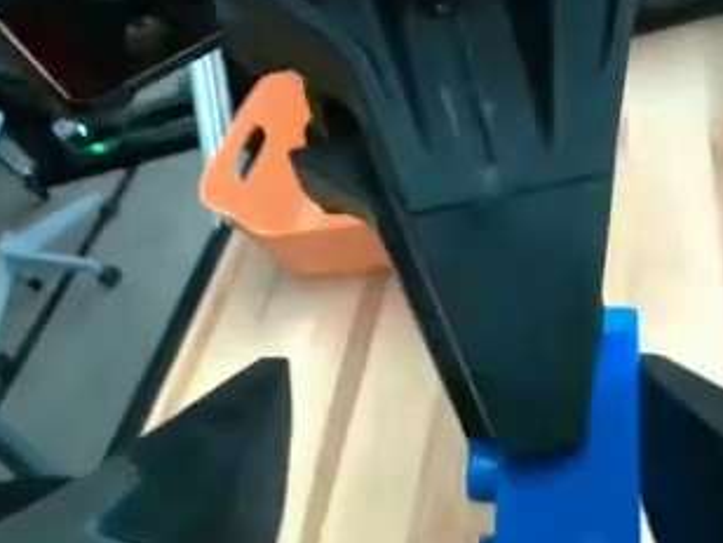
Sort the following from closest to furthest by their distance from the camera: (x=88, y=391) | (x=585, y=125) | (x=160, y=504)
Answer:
(x=160, y=504)
(x=585, y=125)
(x=88, y=391)

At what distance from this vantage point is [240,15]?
10.8 centimetres

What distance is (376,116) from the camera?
0.323 feet

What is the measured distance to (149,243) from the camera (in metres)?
2.331

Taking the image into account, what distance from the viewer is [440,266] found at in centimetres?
9.9

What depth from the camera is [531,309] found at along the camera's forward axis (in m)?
0.099

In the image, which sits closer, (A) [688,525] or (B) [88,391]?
(A) [688,525]

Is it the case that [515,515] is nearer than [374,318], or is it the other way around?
[515,515]

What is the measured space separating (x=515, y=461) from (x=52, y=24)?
107 millimetres

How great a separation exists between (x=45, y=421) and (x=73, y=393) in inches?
3.76

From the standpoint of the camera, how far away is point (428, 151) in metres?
0.100

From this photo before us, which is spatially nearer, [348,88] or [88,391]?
[348,88]

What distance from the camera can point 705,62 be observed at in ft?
1.465

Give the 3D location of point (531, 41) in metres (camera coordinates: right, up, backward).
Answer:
(0.023, 0.031, -0.102)

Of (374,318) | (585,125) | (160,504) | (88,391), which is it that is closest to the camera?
(160,504)

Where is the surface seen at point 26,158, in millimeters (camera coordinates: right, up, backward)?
(-322, 109, -733)

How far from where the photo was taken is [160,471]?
7.2 cm

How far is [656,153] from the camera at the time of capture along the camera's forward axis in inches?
16.29

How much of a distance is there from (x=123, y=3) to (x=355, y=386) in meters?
0.285

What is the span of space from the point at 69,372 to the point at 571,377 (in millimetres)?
2124

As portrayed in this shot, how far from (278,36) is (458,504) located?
0.264m

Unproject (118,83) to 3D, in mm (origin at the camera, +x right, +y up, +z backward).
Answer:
(-47, 37, -148)

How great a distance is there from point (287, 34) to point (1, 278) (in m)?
2.464
